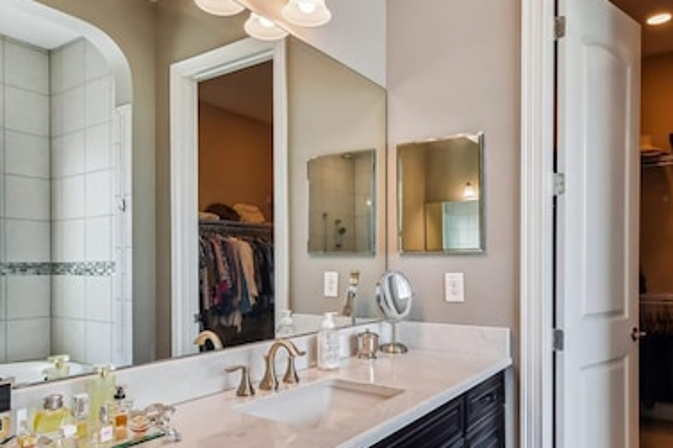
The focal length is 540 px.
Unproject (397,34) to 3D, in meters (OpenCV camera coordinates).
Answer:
(0.27, -0.85, 2.48)

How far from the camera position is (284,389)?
5.39 ft

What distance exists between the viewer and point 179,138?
1602 millimetres

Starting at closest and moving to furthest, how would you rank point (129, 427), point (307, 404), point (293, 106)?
point (129, 427) → point (307, 404) → point (293, 106)

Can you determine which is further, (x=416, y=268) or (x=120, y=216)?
(x=416, y=268)

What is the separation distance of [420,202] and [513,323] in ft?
2.11

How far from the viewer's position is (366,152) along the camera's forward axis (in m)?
2.47

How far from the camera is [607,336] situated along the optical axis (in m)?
2.35

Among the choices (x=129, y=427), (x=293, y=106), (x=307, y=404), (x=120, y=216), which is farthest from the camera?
(x=293, y=106)

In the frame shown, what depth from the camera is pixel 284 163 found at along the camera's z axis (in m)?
2.06

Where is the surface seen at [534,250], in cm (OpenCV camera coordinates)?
(75, 10, 209)

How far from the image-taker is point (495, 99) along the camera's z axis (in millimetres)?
2220

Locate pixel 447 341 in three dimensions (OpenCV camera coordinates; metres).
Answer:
(0.46, 0.49, 2.28)

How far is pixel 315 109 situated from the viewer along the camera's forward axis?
2225mm

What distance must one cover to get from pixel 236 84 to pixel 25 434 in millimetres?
1236

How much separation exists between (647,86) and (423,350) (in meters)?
3.42

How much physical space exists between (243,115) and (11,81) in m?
0.80

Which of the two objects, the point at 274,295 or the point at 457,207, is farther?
the point at 457,207

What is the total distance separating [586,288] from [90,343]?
6.11 ft

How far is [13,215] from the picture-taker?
1.18 m

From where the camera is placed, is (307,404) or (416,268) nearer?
(307,404)

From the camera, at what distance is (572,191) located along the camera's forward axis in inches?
85.5

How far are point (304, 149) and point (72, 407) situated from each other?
1319 millimetres
